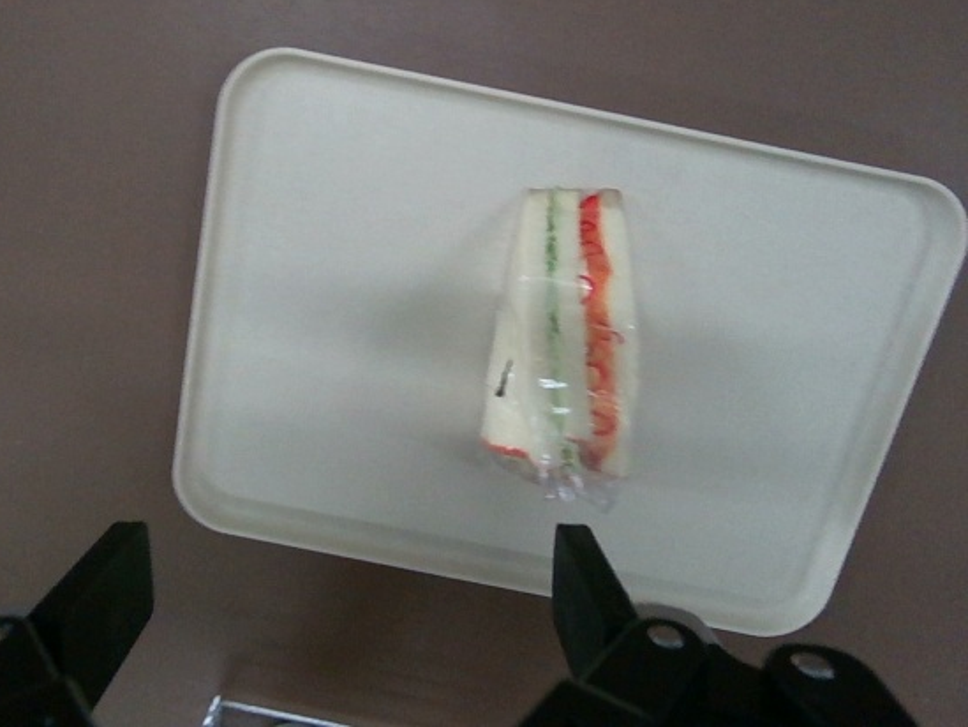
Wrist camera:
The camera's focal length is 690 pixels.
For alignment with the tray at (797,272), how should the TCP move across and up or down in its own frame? right by 213 mm, up by 41 mm
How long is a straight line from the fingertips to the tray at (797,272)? 292 mm
